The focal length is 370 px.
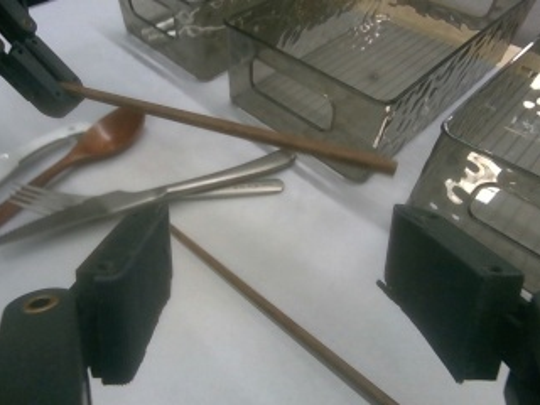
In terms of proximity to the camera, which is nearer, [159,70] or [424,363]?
[424,363]

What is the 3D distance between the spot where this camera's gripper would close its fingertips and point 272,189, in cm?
16.4

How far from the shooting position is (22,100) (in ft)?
1.104

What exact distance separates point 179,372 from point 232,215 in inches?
4.30

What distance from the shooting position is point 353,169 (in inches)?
10.95

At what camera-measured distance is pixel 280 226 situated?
0.260 meters

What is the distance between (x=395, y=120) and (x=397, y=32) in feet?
0.762

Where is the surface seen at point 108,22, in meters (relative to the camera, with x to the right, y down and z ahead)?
(-0.195, -0.218, 0.430)

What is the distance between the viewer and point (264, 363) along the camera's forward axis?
20.3 centimetres

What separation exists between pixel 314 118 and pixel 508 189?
14.7 centimetres

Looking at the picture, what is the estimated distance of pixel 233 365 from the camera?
0.201m

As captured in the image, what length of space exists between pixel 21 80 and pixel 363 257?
0.757 feet

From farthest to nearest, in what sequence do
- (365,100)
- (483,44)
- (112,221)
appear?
(483,44) > (112,221) > (365,100)

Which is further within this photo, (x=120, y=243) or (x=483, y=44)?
(x=483, y=44)

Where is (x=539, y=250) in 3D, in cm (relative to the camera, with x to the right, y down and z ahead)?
(17.7, 3.2, 25.2)

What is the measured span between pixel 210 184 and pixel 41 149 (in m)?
0.151

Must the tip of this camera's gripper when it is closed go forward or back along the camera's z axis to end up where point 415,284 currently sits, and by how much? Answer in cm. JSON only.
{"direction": "back", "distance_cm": 2.2}

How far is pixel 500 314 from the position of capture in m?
0.071

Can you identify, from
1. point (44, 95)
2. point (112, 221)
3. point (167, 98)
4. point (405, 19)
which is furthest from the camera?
point (405, 19)

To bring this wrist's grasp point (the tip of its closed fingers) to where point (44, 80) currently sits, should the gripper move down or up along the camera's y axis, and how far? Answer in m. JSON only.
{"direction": "up", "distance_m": 0.074}

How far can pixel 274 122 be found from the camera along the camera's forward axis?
0.311 meters

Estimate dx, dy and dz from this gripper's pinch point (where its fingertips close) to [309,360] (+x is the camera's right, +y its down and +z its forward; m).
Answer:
(0.020, 0.081, 0.092)

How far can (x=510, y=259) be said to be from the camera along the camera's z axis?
227 mm

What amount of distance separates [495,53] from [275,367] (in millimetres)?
340

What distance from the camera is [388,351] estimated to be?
0.690ft

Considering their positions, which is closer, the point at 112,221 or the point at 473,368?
the point at 473,368

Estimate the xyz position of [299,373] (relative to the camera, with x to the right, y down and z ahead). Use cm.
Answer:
(1.6, 9.3, 20.1)
